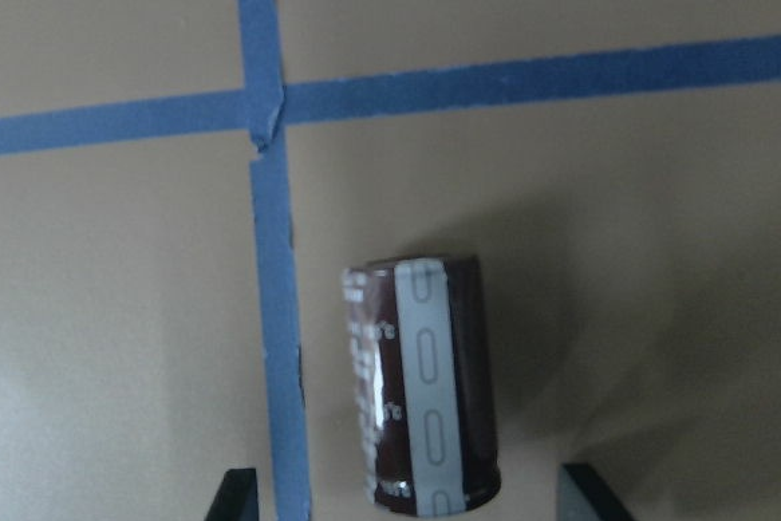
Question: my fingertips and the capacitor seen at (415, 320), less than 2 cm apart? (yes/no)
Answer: No.

